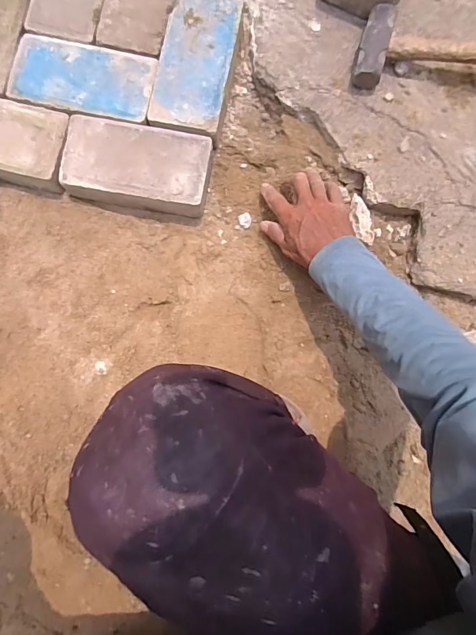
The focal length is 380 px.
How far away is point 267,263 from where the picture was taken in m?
0.594

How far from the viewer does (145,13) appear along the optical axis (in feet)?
1.826

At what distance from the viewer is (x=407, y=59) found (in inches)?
21.35

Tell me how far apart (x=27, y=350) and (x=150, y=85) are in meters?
0.436

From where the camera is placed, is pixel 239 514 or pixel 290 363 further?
pixel 290 363

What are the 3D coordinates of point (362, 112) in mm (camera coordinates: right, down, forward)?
(183, -305, 570)

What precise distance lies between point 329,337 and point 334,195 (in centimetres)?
21.1

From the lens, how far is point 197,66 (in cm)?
54.2

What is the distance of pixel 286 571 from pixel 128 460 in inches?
4.24

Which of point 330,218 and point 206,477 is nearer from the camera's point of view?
point 206,477

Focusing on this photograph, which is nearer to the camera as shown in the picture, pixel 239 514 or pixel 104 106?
pixel 239 514

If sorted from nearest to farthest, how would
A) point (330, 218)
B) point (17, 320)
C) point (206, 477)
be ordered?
1. point (206, 477)
2. point (330, 218)
3. point (17, 320)

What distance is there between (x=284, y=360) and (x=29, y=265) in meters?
0.426

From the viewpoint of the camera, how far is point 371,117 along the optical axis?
22.47 inches

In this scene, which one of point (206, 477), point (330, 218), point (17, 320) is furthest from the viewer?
point (17, 320)

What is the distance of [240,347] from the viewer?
0.593 metres

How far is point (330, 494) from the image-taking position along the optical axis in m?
0.251

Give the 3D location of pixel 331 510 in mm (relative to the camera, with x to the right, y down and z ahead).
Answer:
(57, 119, 243)

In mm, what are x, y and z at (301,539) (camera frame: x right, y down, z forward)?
(35, 123, 218)

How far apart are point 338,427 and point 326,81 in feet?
1.696

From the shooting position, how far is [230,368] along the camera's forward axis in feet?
1.931

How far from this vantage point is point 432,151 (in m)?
0.567

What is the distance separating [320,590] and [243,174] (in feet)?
1.794
